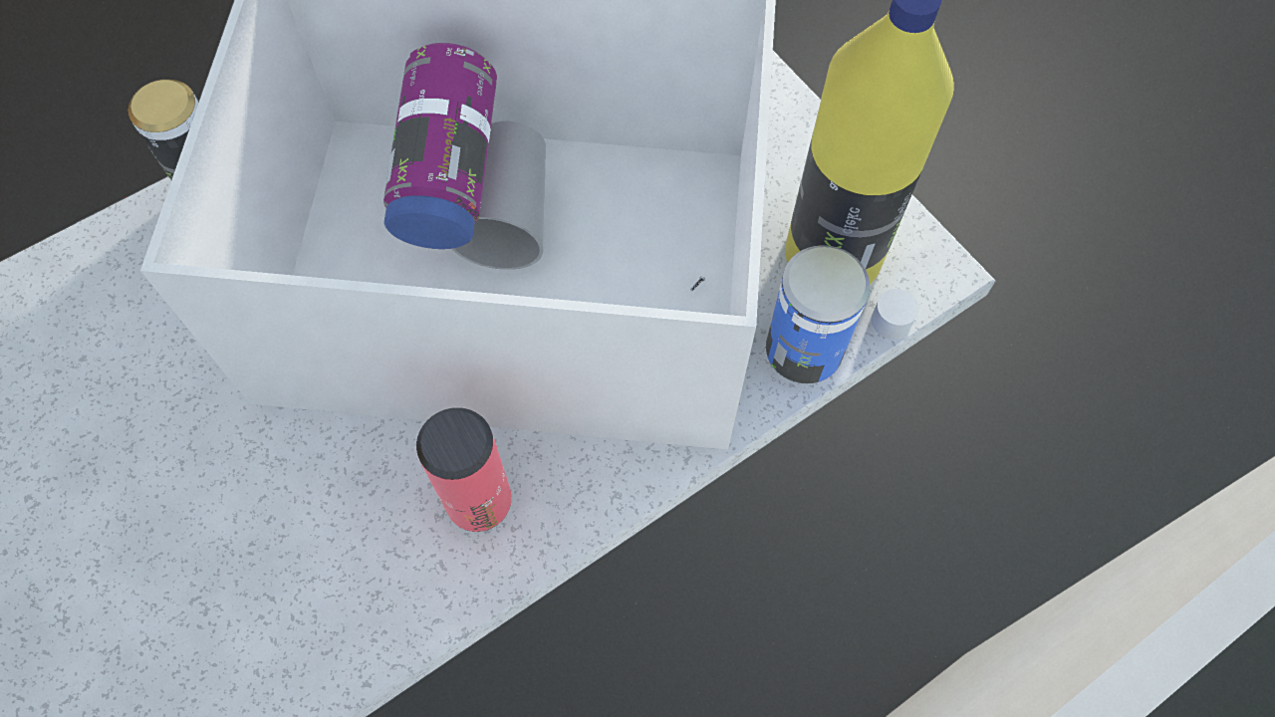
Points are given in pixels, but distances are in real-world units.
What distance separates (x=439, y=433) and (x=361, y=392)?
0.14 metres

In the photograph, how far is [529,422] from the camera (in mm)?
863

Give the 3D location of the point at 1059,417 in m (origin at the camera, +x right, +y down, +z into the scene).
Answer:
(0.662, 0.093, 1.670)

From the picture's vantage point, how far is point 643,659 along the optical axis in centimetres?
150.7

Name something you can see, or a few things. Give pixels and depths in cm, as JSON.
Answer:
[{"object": "cup", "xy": [510, 200], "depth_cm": 88.1}, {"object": "jar", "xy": [439, 146], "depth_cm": 81.7}]

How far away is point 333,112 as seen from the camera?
3.279ft

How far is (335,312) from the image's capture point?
2.350 feet

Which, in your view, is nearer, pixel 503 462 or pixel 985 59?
pixel 503 462

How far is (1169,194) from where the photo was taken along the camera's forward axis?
6.075 ft

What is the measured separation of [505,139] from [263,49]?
0.20m

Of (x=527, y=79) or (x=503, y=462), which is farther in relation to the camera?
(x=527, y=79)

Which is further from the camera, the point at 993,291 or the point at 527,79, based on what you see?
the point at 993,291

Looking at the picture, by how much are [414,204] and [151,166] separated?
4.212ft

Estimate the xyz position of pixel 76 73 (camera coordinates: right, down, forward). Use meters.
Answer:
(-1.033, -0.525, 1.957)

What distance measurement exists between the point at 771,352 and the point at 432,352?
0.29 m

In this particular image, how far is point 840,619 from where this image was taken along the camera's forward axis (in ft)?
5.03

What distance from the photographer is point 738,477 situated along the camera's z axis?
5.331 ft

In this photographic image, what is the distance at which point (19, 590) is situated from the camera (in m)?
0.82
